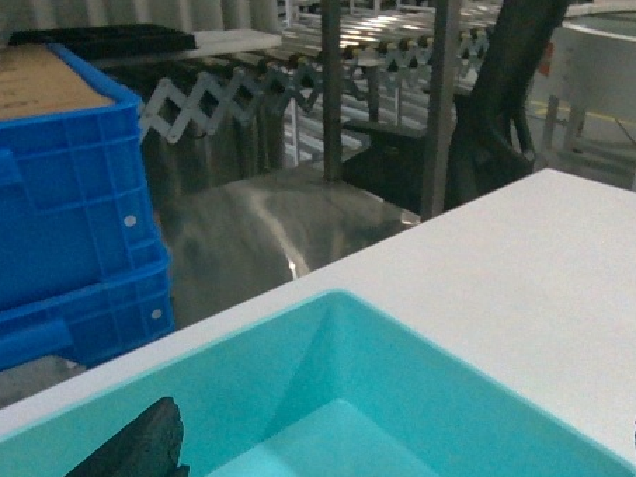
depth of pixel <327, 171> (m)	1.588
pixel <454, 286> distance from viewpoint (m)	0.611
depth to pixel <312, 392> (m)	0.425
